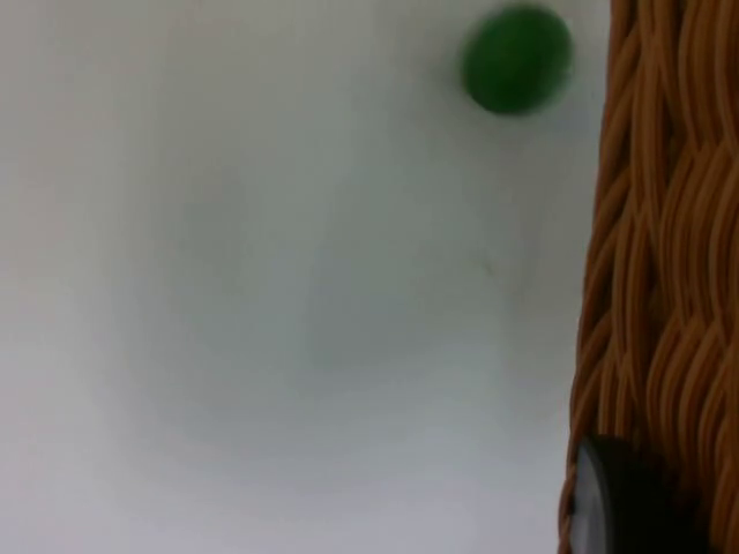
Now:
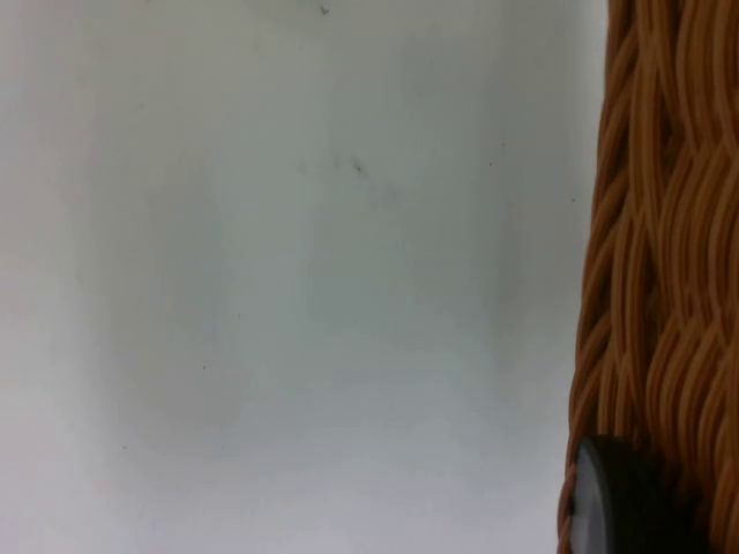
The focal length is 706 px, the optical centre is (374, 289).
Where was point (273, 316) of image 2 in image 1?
[402, 397]
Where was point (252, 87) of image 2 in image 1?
[422, 196]
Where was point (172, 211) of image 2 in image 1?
[340, 293]
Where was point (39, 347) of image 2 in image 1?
[215, 395]
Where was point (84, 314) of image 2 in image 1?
[255, 371]
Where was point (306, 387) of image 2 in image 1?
[418, 465]
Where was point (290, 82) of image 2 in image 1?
[453, 197]
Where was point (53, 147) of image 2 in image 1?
[261, 225]
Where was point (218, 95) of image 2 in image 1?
[395, 199]
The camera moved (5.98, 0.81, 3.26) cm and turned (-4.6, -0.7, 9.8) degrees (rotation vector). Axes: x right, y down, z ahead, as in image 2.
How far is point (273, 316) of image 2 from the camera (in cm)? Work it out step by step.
In image 1: (402, 397)
Lens distortion: small
With the camera's turn undone = (402, 397) rotated by (4.6, 0.7, -9.8) degrees = (423, 333)
Shift in x = 423 - 273 = 150 px
Pixels from centre = 423 - 374 = 49 px
Depth = (focal length · move right - pixels from centre · move ahead) / shift = (706 · 5.98 - 49 · 3.26) / 150 = (4221.88 - 159.74) / 150 = 4062.14 / 150 = 27.1 cm
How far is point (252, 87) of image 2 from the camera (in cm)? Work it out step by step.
In image 1: (422, 196)
Lens distortion: small
With the camera's turn undone = (422, 196) rotated by (4.6, 0.7, -9.8) degrees = (410, 130)
Shift in x = 410 - 252 = 158 px
Pixels from centre = 410 - 374 = 36 px
Depth = (focal length · move right - pixels from centre · move ahead) / shift = (706 · 5.98 - 36 · 3.26) / 158 = (4221.88 - 117.36) / 158 = 4104.52 / 158 = 26.0 cm
